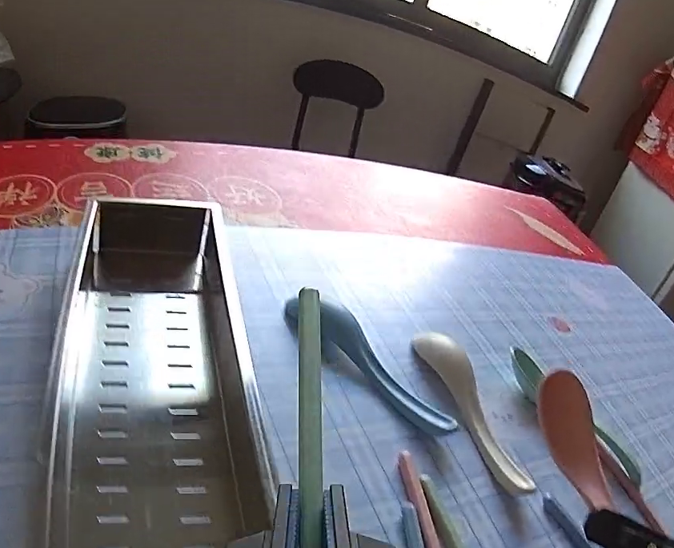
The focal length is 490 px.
- Range to the spot at x=463, y=319 (metres)? No need to be exact. Leave out the unit.
= 0.41
- The spot at x=499, y=491 or the spot at x=6, y=168, which one's closer?
= spot at x=499, y=491
- The spot at x=206, y=115 and the spot at x=162, y=535: which is further from the camera?
= spot at x=206, y=115
- Which of the spot at x=219, y=50 and the spot at x=269, y=248 is the camera farther from?
= spot at x=219, y=50
- From the spot at x=162, y=535, how far is the spot at x=206, y=115 (metres)? No need to be exact. Leave out the unit.
= 1.22
- What is the Euclidean distance between the spot at x=463, y=319 and the spot at x=219, y=50 (metres)? No need to be exact. Leave out the unit.
= 1.05
